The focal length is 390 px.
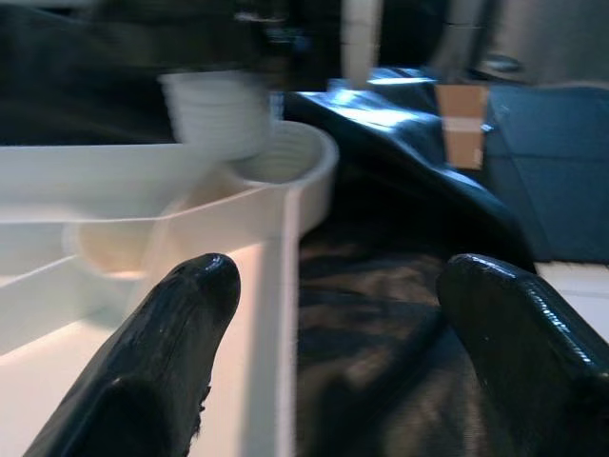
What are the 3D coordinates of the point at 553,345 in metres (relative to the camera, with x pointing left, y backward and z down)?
(-0.040, -0.063, 0.019)

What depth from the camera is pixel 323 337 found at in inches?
5.77

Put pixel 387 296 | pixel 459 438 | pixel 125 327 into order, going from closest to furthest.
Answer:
pixel 125 327 < pixel 459 438 < pixel 387 296

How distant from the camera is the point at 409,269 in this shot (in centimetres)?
17.1

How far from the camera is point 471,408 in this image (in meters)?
0.132

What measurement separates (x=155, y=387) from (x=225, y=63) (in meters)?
0.109

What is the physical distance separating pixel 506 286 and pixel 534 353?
0.046 ft

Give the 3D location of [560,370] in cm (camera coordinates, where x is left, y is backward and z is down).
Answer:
(-4.0, -6.1, 2.3)

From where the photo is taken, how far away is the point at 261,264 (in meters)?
0.170

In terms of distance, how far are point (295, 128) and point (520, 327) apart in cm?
16.2

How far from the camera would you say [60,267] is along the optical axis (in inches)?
5.73

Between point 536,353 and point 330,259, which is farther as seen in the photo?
point 330,259

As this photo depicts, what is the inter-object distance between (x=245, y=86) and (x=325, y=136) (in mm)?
64

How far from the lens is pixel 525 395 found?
0.227ft

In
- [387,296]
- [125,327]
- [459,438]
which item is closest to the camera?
[125,327]

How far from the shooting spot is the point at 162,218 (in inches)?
6.04

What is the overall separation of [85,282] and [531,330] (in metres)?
0.155

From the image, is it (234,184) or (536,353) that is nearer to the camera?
(536,353)

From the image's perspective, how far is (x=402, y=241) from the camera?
0.608ft

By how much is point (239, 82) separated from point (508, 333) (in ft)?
0.422

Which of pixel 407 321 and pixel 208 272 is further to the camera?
pixel 407 321

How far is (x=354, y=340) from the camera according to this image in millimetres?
146

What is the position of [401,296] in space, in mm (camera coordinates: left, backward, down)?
(-37, -161, 28)
